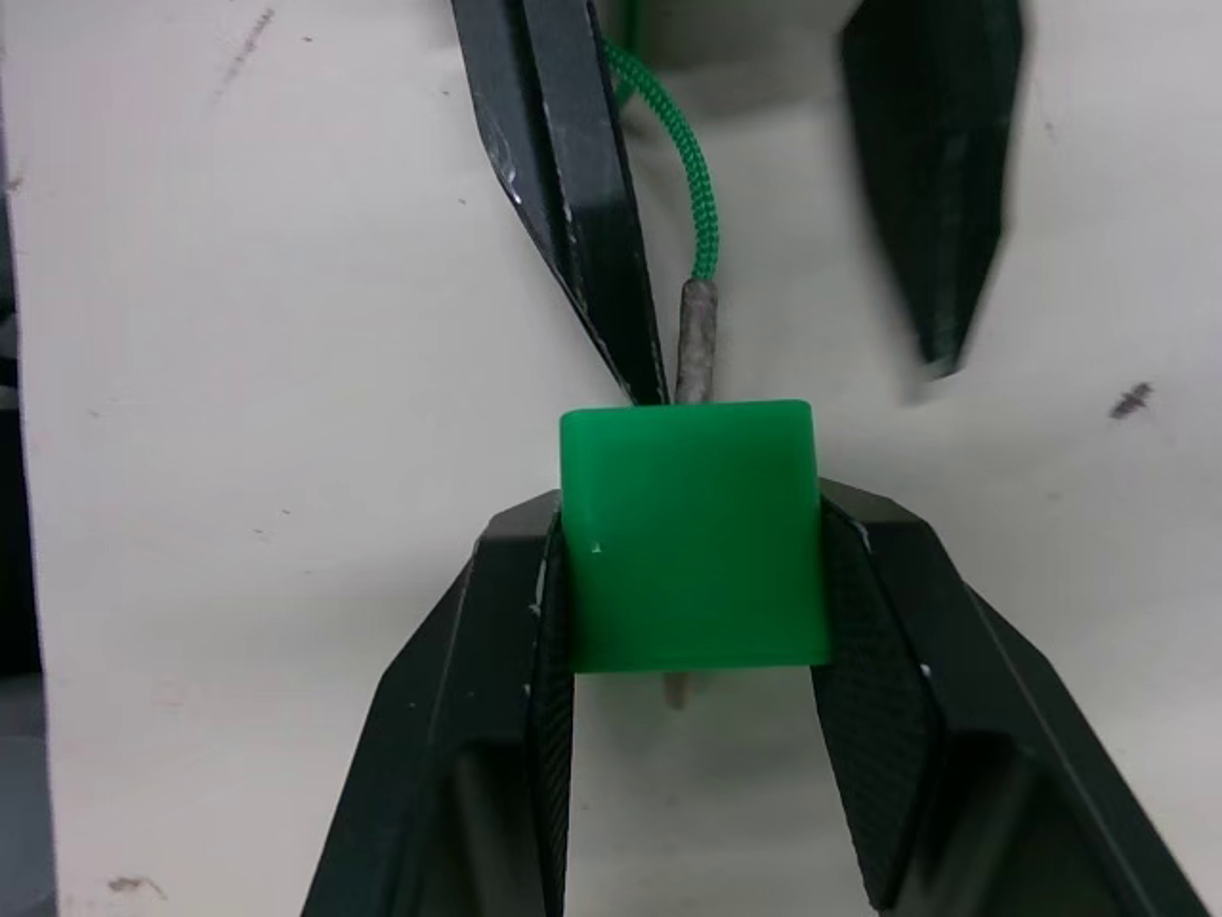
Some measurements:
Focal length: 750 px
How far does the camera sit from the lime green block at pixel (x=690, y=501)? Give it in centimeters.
8.1 centimeters
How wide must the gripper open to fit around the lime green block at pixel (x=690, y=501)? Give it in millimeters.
27 millimeters
